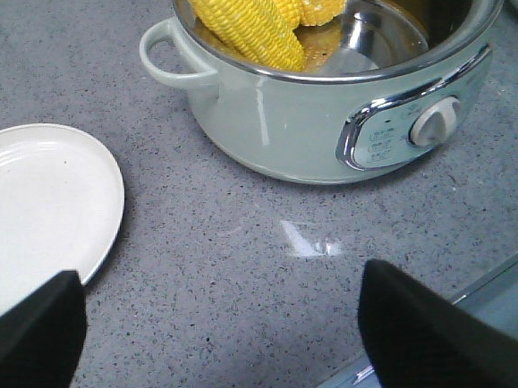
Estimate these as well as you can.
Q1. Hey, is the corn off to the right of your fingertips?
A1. yes

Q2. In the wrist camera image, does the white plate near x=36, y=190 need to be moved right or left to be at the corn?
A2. right

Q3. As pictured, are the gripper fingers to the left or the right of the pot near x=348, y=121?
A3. left

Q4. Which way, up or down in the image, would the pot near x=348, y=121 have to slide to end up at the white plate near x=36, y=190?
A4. down

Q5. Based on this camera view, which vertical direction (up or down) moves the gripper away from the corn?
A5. down

